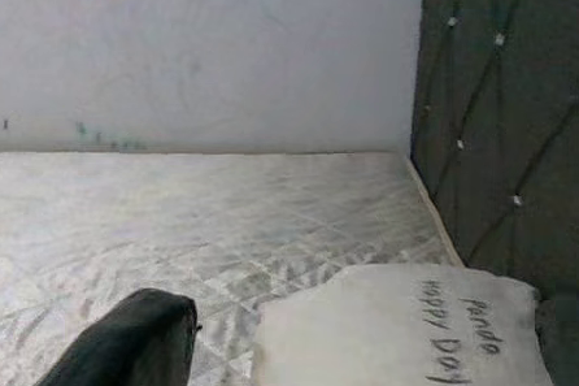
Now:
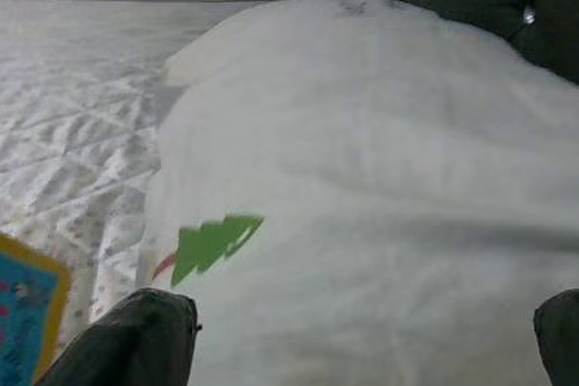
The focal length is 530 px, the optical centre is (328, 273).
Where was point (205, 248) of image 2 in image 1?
out of view
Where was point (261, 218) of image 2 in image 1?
out of view
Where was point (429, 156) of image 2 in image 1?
out of view
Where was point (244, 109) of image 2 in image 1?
out of view
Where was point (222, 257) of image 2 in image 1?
out of view
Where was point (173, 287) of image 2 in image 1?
out of view
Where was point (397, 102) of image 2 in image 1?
out of view
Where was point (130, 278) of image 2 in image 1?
out of view
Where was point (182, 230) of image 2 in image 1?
out of view
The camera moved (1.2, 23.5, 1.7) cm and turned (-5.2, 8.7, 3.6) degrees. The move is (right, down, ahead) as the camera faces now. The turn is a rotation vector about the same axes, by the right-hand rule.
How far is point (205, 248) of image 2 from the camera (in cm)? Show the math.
Match in image 1: out of view, so can't triangulate
Depth by eye ≈ 23.6 cm
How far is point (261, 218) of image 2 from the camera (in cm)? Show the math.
Match in image 1: out of view, so can't triangulate
Depth by eye ≈ 23.4 cm
